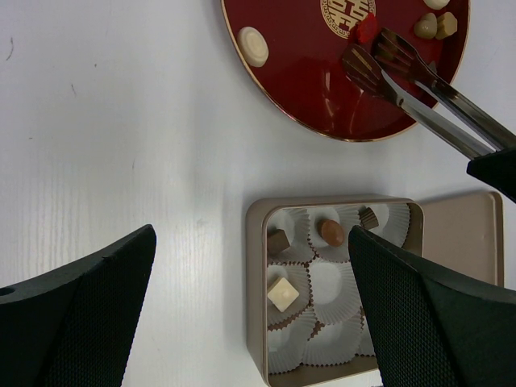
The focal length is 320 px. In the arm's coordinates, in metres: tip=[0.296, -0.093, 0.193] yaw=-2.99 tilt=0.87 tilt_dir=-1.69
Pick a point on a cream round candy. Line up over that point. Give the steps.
Cream round candy: at (251, 42)
Where the gripper would land: (199, 205)
Error right in the image ≈ 0.047 m
Error up in the image ≈ 0.158 m
Image right, in the arm's axes = (cos(yaw), sin(yaw)) = (cos(-2.99), sin(-2.99)) = (-0.989, -0.151)
Image up, in the arm's axes = (-sin(yaw), cos(yaw)) = (0.151, -0.989)
Move = error right × image right + error up × image up = 0.047 × (-0.989, -0.151) + 0.158 × (0.151, -0.989) = (-0.023, -0.163) m
Goal = tip + move = (0.296, -0.093) + (-0.023, -0.163) = (0.273, -0.256) m
Distance to move = √((-0.023)² + (-0.163)²) = 0.165 m
Already lined up (within 0.02 m)? 0.165 ≥ 0.02, so no
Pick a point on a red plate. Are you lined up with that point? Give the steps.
Red plate: at (301, 76)
Where the gripper would land: (199, 205)
Error right in the image ≈ 0.107 m
Error up in the image ≈ 0.134 m
Image right, in the arm's axes = (cos(yaw), sin(yaw)) = (cos(-2.99), sin(-2.99)) = (-0.989, -0.151)
Image up, in the arm's axes = (-sin(yaw), cos(yaw)) = (0.151, -0.989)
Move = error right × image right + error up × image up = 0.107 × (-0.989, -0.151) + 0.134 × (0.151, -0.989) = (-0.086, -0.149) m
Goal = tip + move = (0.296, -0.093) + (-0.086, -0.149) = (0.210, -0.242) m
Distance to move = √((-0.086)² + (-0.149)²) = 0.172 m
Lined up (within 0.02 m)? 0.172 ≥ 0.02, so no
